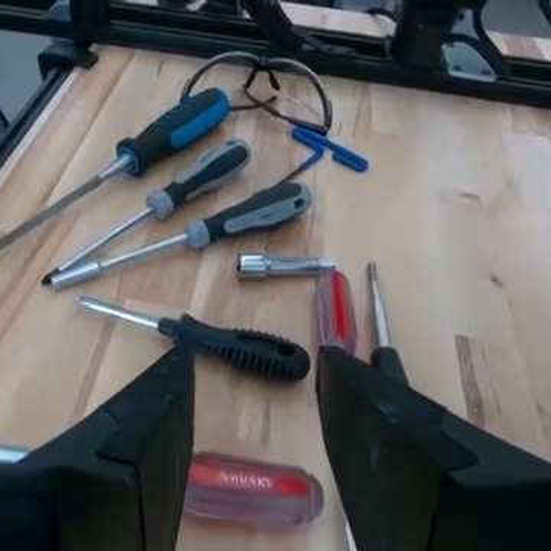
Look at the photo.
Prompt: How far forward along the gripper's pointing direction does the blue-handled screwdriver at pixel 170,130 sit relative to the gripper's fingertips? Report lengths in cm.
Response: roughly 33.5 cm

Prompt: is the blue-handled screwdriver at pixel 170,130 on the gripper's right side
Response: no

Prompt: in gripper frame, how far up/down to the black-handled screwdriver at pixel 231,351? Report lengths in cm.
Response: down 8.7 cm

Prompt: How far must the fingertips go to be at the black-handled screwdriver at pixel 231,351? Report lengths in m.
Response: roughly 0.185 m

